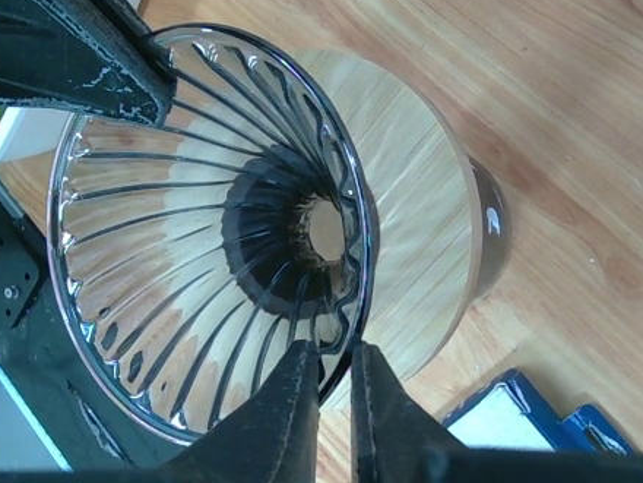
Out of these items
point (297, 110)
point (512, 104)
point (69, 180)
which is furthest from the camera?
point (512, 104)

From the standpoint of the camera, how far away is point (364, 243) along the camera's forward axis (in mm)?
134

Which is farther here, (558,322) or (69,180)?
(558,322)

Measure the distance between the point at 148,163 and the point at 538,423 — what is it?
0.206 meters

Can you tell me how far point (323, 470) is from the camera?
377 millimetres

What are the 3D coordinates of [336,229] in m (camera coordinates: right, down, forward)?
(0.005, -0.004, 0.221)

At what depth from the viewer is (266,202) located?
21.6cm

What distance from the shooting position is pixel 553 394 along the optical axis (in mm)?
308

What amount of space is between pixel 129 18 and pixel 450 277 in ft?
0.367

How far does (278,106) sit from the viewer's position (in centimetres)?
17.1

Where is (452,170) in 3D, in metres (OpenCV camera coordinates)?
(0.038, -0.020, 0.182)

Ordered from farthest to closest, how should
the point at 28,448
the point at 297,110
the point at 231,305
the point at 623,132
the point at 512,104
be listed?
the point at 28,448 → the point at 512,104 → the point at 623,132 → the point at 231,305 → the point at 297,110

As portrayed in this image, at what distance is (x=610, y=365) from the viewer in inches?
11.61

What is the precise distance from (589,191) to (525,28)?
0.277 ft

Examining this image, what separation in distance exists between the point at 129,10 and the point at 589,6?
0.220m

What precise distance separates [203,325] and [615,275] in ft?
0.651

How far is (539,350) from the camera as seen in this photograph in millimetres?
311

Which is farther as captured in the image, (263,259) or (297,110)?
(263,259)

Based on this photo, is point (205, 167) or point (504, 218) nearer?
point (205, 167)

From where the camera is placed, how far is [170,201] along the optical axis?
205 millimetres

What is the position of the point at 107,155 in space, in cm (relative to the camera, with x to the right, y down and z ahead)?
(-6.3, -2.5, 18.9)

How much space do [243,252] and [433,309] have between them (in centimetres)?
6.9

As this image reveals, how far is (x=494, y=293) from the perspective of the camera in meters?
0.320
